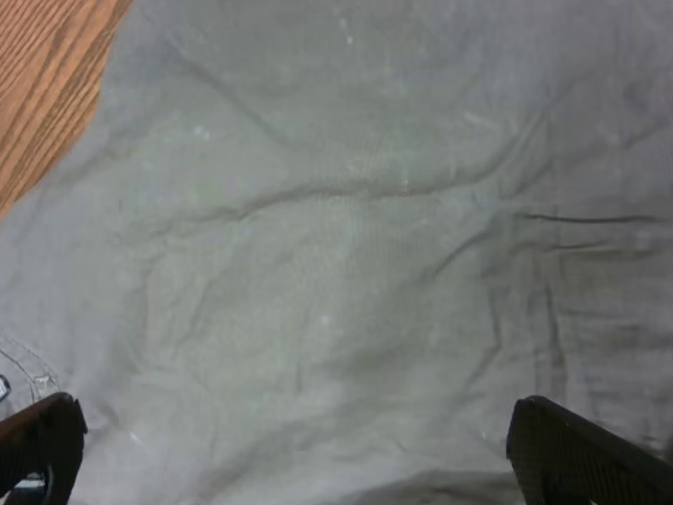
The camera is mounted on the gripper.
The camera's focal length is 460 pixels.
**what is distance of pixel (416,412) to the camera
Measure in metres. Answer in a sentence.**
Pixel (416,412) appears at a camera distance of 0.247 m.

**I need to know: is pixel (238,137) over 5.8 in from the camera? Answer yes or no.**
Yes.

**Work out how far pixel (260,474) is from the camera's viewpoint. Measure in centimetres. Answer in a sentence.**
The distance from the camera to pixel (260,474) is 29.3 cm.

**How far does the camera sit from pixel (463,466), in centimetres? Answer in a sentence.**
The camera is separated from pixel (463,466) by 24.4 cm.

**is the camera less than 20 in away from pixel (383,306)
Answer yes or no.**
Yes.

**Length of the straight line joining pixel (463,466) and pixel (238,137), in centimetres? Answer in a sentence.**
The actual distance between pixel (463,466) and pixel (238,137) is close to 21.0 cm.

